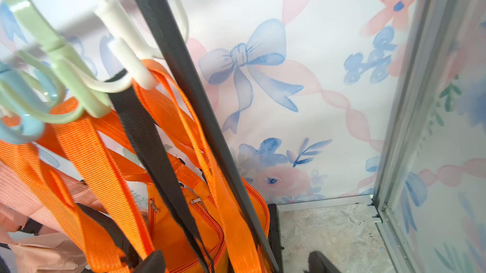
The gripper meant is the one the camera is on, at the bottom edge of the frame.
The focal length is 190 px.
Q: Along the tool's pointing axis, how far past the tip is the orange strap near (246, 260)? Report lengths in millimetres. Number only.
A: 55
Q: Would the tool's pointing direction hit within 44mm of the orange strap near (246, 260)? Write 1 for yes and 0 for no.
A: 0
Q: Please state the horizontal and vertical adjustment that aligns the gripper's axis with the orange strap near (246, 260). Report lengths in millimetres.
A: 6 right / 77 down
